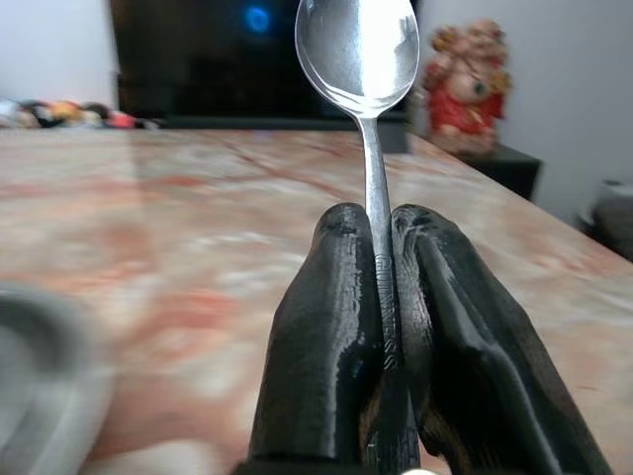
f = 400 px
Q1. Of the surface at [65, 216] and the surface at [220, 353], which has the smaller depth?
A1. surface at [220, 353]

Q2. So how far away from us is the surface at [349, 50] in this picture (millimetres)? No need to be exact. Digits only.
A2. 127

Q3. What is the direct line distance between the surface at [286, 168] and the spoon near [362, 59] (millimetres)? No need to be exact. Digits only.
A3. 461

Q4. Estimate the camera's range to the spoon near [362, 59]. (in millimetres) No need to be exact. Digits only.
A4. 127

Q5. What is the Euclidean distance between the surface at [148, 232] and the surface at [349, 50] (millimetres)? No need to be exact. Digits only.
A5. 303

